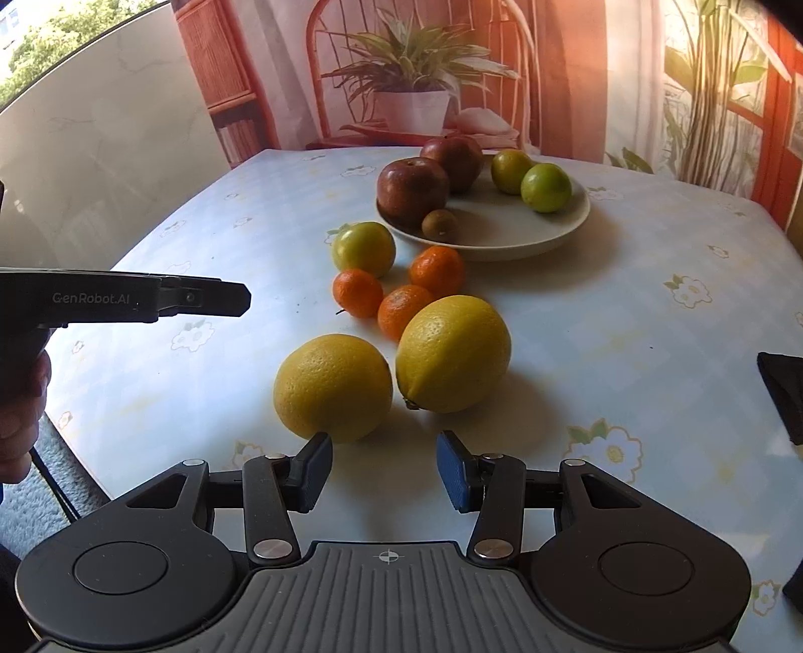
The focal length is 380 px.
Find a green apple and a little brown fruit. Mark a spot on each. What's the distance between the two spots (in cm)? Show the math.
Green apple: pixel (364, 248), depth ≈ 26.7 cm
Little brown fruit: pixel (440, 223), depth ≈ 29.2 cm
Gap across the image ≈ 6.7 cm
Depth gap = 29.2 - 26.7 = 2.5 cm
Distance = √(gap across the image² + depth gap²) = √(6.7² + 2.5²) = 7.2 cm
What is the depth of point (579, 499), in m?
0.07
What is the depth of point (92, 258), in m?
0.92
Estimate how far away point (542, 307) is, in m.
0.25
